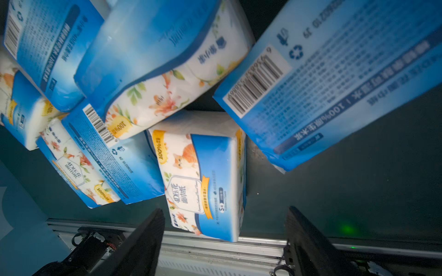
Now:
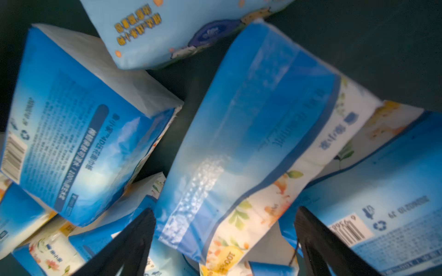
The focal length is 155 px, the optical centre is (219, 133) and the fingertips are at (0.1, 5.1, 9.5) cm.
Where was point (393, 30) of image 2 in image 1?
out of view
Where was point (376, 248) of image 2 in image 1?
[297, 88]
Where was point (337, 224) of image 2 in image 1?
[252, 67]
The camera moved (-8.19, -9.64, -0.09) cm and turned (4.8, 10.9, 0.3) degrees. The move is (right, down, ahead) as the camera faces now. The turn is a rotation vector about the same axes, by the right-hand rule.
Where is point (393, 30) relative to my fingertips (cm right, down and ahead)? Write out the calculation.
Same point in image 1: out of view, so can't triangulate
Depth ≈ 12.6 cm
Right of the camera ≈ 14.2 cm
Down from the camera ≈ -7.9 cm
From the fingertips = (right, down, depth) − fingertips = (14.2, -7.9, 12.6) − (0.1, 5.1, 9.5) = (14.1, -13.0, 3.1) cm
Is that point where the fingertips would close? no
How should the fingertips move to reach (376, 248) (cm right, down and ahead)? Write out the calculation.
Same point in image 1: (297, 88)
Lens distortion: small
With the camera's turn undone = (297, 88) rotated by (-4.8, -10.9, -0.3) degrees = (262, 104)
Shift in y = 104 − 248 = -144 px
Pixels from centre = 104 − 133 = -29 px
Depth = (focal length × move down − pixels from centre × move ahead) / shift = (155 × (-9.64) − (-29) × (-0.09)) / (-144) = (-1494.2 − 2.61) / (-144) = -1496.81 / (-144) = 10.4 cm
Right of the camera ≈ 10.5 cm
Down from the camera ≈ 7.3 cm
From the fingertips = (right, down, depth) − fingertips = (10.5, 7.3, 10.4) − (0.1, 5.1, 9.5) = (10.4, 2.2, 0.9) cm
Is that point where the fingertips would close? no
